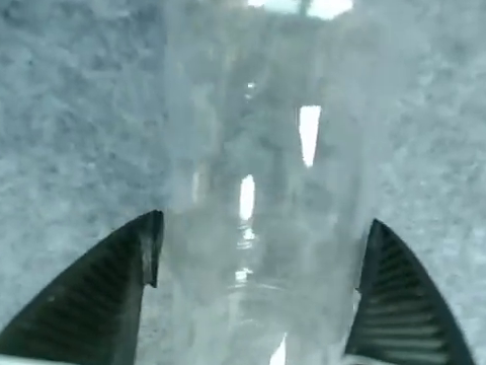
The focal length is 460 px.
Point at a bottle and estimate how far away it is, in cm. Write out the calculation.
Location: (281, 71)
Edge pixels: (168, 140), (379, 144)
Span in the image = √((379 − 168)² + (144 − 140)²) = 211 px
True span ≈ 5.2 cm
Distance = focal length × true span ÷ span in the image = 460 × 5.2 ÷ 211 = 11.3 cm
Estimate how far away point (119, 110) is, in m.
0.111
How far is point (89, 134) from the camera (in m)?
0.114
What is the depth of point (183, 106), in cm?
11.0
